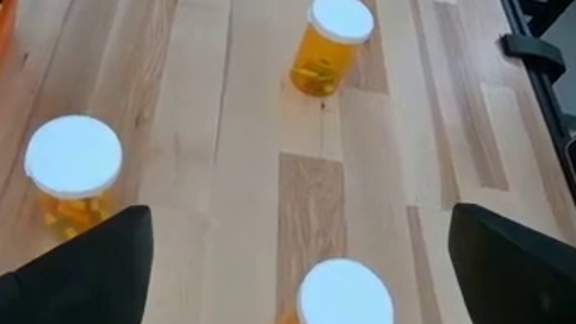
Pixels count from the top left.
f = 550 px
Give the depth of pixel column 114, row 168 relative to the camera. 0.263 meters
Give the depth of pixel column 97, row 187 relative to the camera. 0.256 meters
Give the depth of pixel column 395, row 107 relative to the camera. 0.436 meters
Give the depth of pixel column 136, row 268 relative to the camera. 0.094 meters
